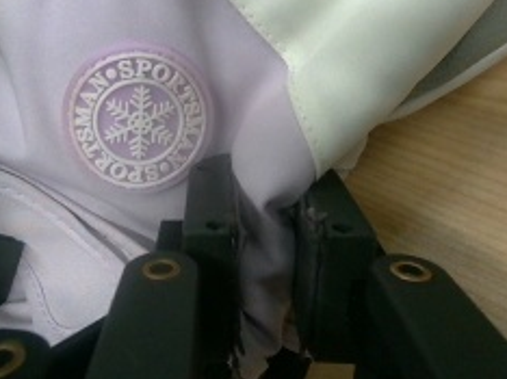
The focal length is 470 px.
(1) The round snowflake badge: how wide, in inches? Answer in JSON.
Solution: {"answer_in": 1.1}
(2) How much distance separates the camera from the round snowflake badge, in inches? Answer in JSON.
Solution: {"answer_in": 3.5}
